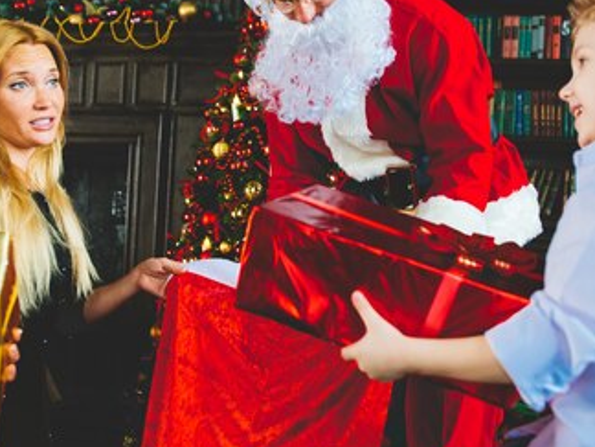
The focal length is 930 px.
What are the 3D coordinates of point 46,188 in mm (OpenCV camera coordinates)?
(-566, -79, 2127)

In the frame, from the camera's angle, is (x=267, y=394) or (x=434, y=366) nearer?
(x=434, y=366)

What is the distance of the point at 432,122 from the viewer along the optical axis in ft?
6.65

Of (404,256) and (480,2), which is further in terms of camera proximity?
(480,2)

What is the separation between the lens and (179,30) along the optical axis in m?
4.01

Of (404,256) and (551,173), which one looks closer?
(404,256)

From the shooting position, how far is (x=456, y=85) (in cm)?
203

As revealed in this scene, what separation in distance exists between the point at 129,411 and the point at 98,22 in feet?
5.57

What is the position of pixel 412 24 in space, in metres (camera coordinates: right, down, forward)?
(0.27, -0.46, 2.16)

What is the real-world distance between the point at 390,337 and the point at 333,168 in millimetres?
1524

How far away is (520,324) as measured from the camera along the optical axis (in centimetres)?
93

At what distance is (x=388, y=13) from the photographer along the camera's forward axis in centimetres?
218

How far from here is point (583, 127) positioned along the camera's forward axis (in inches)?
40.6

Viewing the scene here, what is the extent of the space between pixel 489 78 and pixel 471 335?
3.93 ft

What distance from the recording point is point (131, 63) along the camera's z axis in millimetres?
4106

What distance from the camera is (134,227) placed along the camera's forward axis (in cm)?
414

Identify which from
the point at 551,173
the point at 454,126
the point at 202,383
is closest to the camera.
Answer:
the point at 202,383

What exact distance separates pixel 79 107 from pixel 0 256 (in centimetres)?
275

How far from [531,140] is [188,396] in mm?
2600

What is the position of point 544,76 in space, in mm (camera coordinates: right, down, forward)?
(1049, -624, 3924)

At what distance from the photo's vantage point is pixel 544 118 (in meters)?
3.89

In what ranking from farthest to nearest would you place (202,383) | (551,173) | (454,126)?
(551,173) > (454,126) > (202,383)

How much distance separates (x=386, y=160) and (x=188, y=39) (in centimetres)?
205
